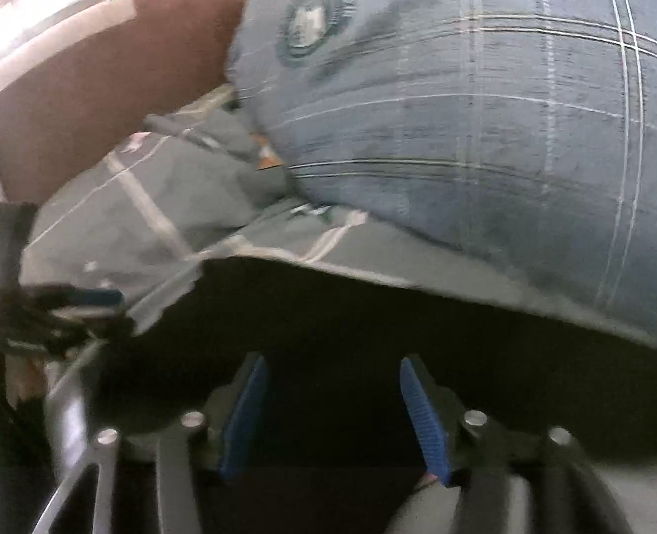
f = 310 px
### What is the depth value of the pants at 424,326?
8.3 in

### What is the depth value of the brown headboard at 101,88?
16.0 in

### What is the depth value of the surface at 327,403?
6.9 in

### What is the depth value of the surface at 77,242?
12.2 in

